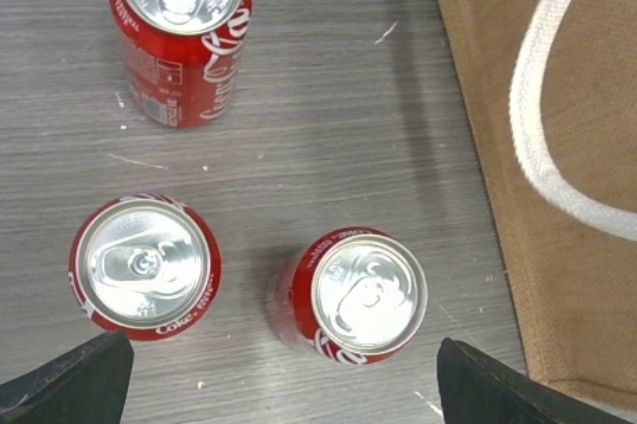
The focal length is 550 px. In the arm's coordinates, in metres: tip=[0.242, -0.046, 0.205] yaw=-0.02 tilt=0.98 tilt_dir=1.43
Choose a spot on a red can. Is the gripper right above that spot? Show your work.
Red can: at (181, 2)
Where the gripper would land: (229, 336)
Gap right in the image: about -0.032 m
Gap up in the image: about 0.144 m
Image right, in the arm's axes = (cos(yaw), sin(yaw)) = (cos(-0.02), sin(-0.02)) = (1.000, -0.020)
Image up, in the arm's axes = (-sin(yaw), cos(yaw)) = (0.020, 1.000)
Move = gap right * image right + gap up * image up = -0.032 * (1.000, -0.020) + 0.144 * (0.020, 1.000) = (-0.029, 0.145) m
Target = tip + move = (0.242, -0.046) + (-0.029, 0.145) = (0.213, 0.099) m
Length of the move = sqrt((-0.029)^2 + 0.145^2) = 0.148 m
Lined up (within 0.02 m)? 0.148 >= 0.02, so no
